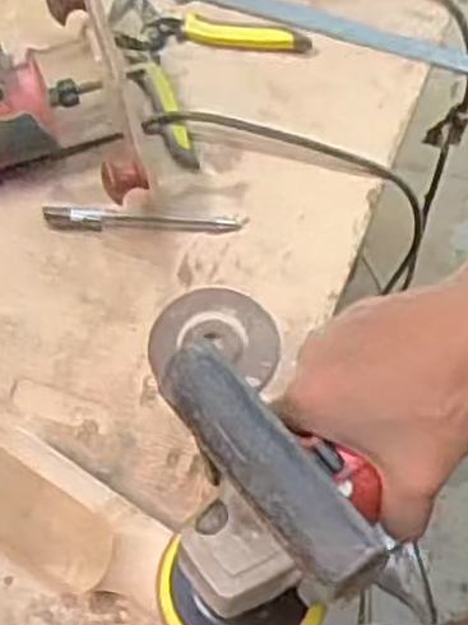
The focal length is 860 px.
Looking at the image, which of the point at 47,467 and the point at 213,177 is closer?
the point at 47,467

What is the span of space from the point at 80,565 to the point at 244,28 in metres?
0.44

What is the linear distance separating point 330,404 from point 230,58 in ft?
1.27

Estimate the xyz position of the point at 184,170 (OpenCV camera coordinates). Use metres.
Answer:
(-0.037, -0.104, 0.658)

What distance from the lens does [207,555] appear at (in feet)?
1.35

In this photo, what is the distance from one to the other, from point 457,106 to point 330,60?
0.499ft

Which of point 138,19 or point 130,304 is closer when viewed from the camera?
point 130,304

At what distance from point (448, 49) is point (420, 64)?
0.092ft

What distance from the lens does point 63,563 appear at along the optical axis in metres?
0.51

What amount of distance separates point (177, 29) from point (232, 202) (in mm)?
159

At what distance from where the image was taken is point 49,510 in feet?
1.66

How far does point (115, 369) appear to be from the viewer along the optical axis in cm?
59.4

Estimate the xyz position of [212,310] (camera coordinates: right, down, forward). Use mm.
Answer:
(-15, 0, 604)

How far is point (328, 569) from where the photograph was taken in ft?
1.06

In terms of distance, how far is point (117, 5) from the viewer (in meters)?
0.72

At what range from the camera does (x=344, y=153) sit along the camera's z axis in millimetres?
651

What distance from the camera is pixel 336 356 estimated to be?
1.358ft

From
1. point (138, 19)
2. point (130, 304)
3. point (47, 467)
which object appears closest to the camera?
point (47, 467)

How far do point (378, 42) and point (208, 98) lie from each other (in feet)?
0.46

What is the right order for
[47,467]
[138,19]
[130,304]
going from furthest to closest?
[138,19], [130,304], [47,467]

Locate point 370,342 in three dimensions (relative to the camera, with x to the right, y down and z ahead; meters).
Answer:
(0.065, 0.015, 0.408)

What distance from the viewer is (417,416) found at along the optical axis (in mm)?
387
